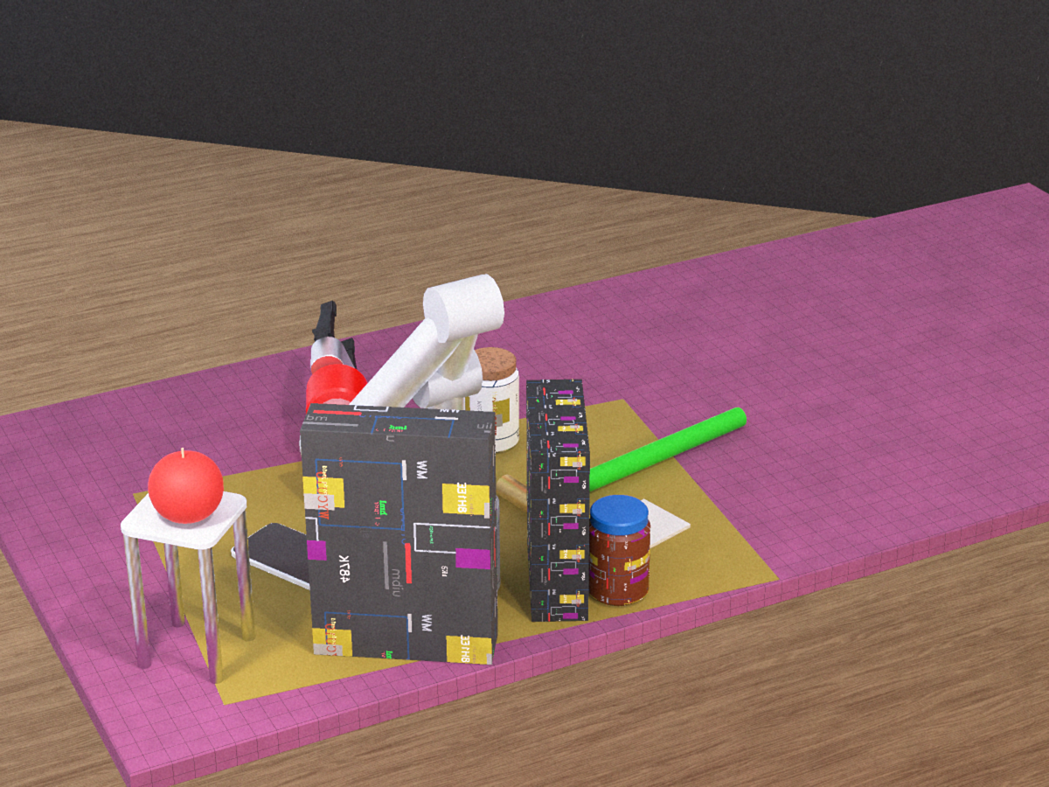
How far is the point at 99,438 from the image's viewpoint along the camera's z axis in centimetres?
272.1

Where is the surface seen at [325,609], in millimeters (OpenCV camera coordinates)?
(-206, 224, 2291)

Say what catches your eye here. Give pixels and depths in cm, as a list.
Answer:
- box (558, 499): 229.7 cm
- hammer (639, 456): 263.0 cm

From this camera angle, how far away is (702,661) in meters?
3.794

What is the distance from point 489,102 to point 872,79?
96.5cm

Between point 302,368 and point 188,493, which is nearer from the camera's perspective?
point 188,493

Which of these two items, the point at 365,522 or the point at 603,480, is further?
the point at 603,480

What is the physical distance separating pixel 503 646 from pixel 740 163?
3.249 metres

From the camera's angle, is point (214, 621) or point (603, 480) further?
point (603, 480)

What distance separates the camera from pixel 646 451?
2.637 meters

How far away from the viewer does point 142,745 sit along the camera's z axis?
219.0 cm

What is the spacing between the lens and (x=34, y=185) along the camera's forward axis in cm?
558.7

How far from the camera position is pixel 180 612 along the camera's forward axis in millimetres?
2359

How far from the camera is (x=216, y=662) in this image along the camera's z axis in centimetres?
226.5

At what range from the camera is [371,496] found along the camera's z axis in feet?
7.275

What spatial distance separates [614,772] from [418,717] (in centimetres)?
35.2

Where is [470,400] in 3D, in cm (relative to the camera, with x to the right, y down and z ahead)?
(-6.5, 0.8, 265.1)

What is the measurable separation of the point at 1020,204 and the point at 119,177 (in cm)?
292.5
